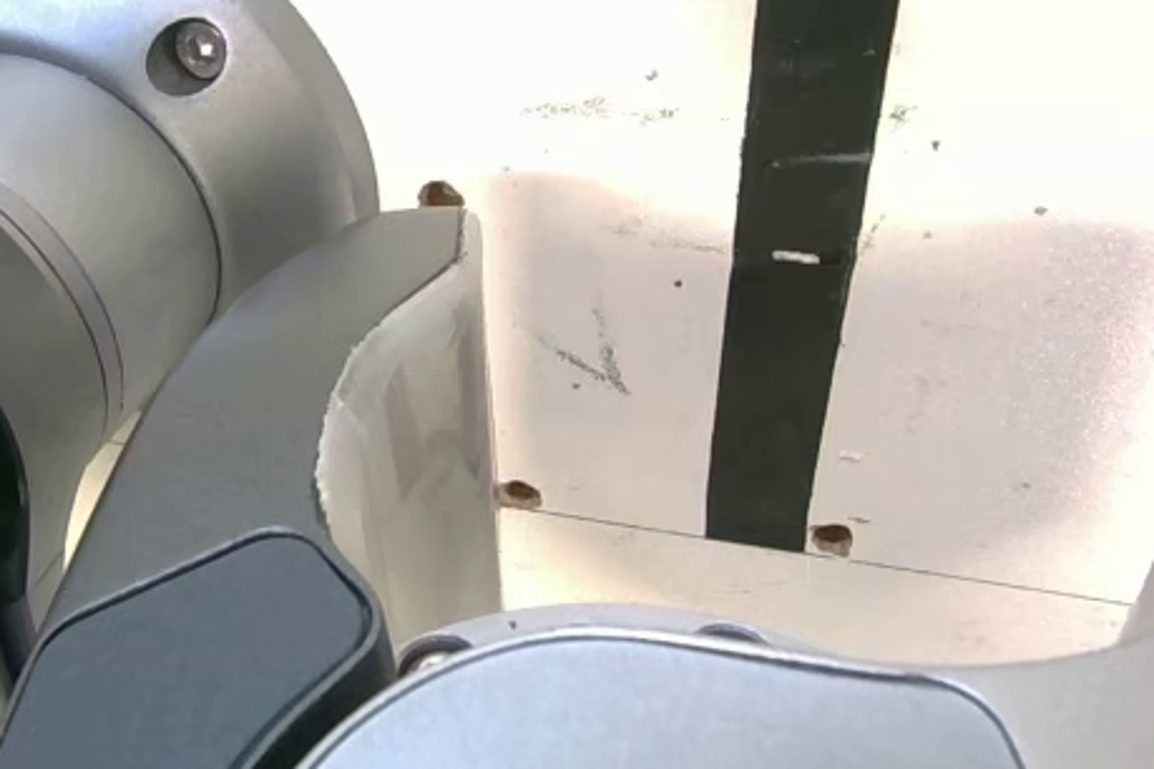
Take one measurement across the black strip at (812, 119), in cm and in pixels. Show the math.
Real span ~ 2.0 cm
Edges: (746, 108), (873, 129)
Span in pixels = sqrt((873 - 746)**2 + (129 - 108)**2) = 129 px
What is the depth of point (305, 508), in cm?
7.5
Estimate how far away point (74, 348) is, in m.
0.14
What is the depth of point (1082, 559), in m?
0.19
